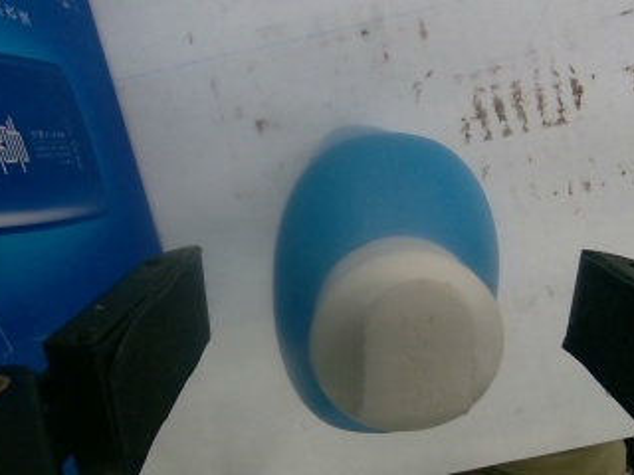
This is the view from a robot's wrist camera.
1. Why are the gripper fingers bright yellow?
They aren't, they're black.
2. Which one's nearer, the bottle at (x=379, y=208) or the spot at (x=601, y=70)? Tell me briefly.
It looks like the bottle at (x=379, y=208) is nearer.
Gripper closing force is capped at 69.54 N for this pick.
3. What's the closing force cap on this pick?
69.54 N
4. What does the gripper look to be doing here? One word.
Grasping
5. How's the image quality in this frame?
It's a bit soft and grainy, with dull, uneven lighting.
